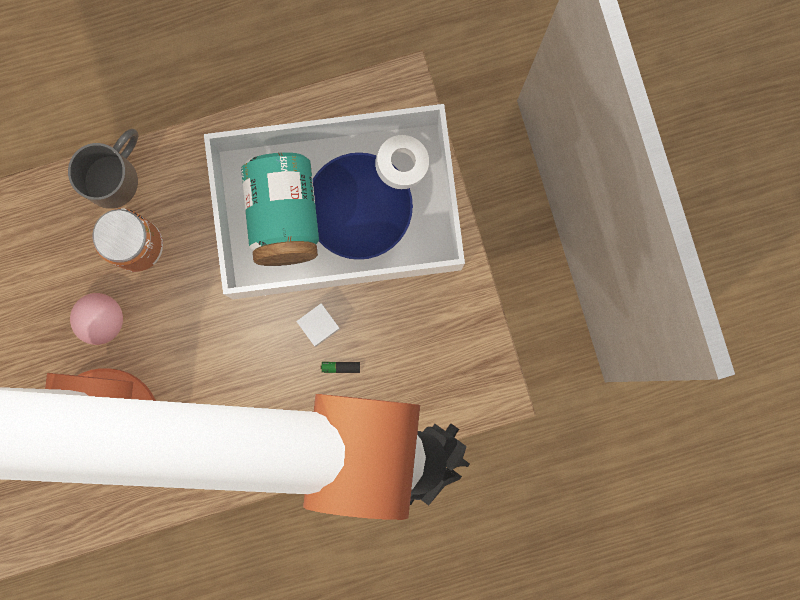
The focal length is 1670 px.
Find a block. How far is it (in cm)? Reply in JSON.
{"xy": [318, 325], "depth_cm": 213.4}
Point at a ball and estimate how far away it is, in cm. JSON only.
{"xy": [96, 318], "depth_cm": 210.7}
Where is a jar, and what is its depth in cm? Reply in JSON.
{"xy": [127, 240], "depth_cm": 203.7}
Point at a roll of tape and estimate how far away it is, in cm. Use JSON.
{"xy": [407, 148], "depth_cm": 212.0}
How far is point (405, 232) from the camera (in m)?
2.127
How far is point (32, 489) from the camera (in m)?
2.161
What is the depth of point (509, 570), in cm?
292.2
